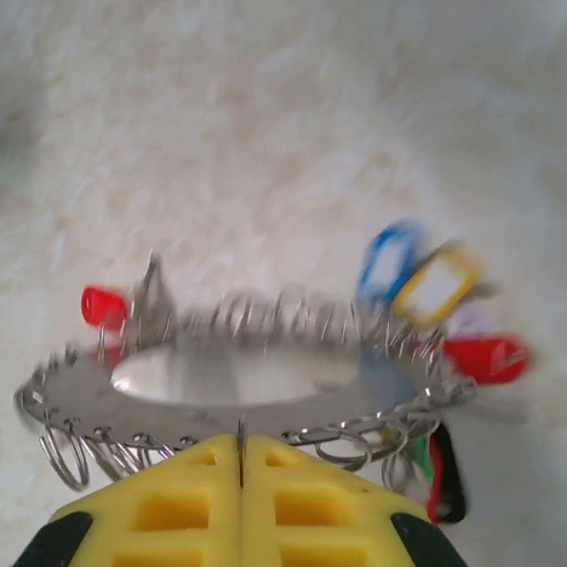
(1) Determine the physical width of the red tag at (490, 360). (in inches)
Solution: about 0.8 inches
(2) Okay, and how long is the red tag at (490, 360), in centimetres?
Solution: about 3.3 centimetres
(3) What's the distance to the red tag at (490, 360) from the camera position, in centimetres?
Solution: about 20.4 centimetres
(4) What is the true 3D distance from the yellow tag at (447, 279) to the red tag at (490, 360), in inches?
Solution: about 1.7 inches
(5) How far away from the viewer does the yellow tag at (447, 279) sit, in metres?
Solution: about 0.227 metres
